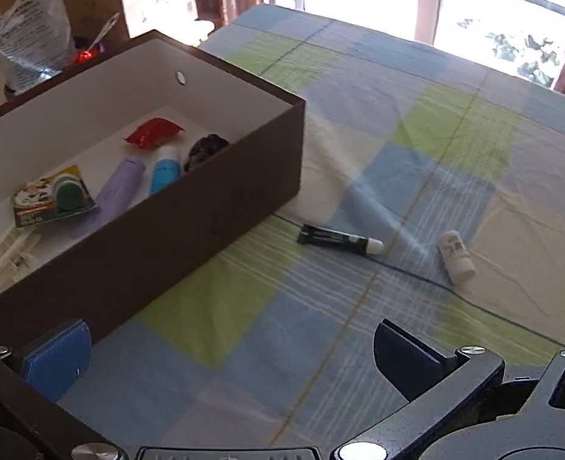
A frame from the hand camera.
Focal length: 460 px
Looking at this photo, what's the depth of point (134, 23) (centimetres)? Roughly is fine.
121 cm
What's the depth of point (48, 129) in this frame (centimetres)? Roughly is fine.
48 cm
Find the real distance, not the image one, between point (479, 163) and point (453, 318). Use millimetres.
229 mm
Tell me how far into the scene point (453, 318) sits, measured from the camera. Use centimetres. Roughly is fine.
40 cm
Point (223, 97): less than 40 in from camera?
yes
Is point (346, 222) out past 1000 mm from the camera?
no
